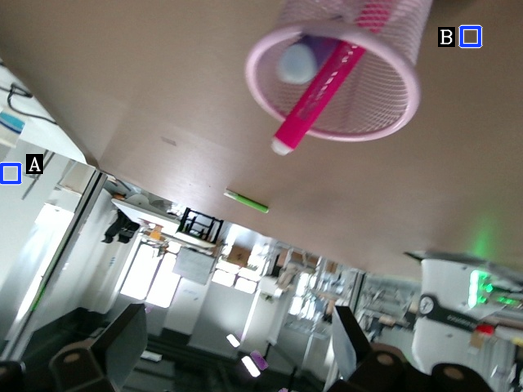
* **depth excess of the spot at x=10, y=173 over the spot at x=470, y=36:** 1.911 metres
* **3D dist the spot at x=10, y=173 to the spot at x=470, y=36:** 2.667 metres
